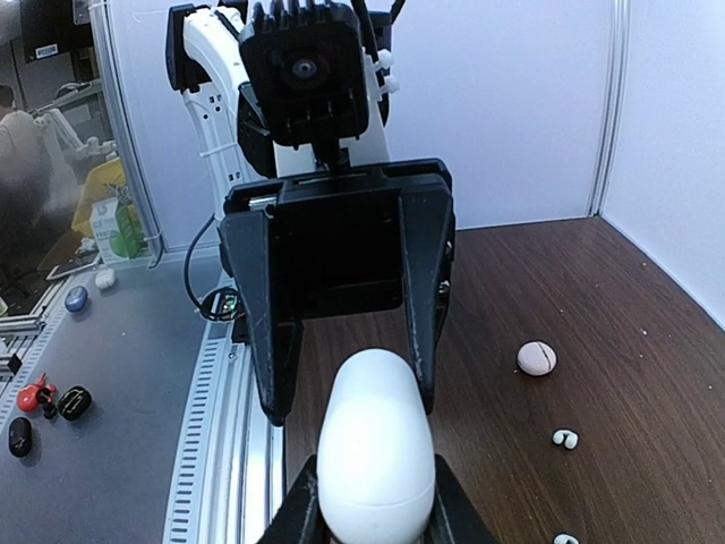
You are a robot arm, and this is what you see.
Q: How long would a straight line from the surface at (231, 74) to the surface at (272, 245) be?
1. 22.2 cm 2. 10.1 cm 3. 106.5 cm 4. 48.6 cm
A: 1
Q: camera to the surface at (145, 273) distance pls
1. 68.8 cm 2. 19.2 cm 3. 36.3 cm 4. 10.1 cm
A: 1
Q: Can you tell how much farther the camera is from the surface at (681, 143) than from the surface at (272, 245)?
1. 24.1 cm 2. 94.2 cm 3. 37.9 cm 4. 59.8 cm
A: 3
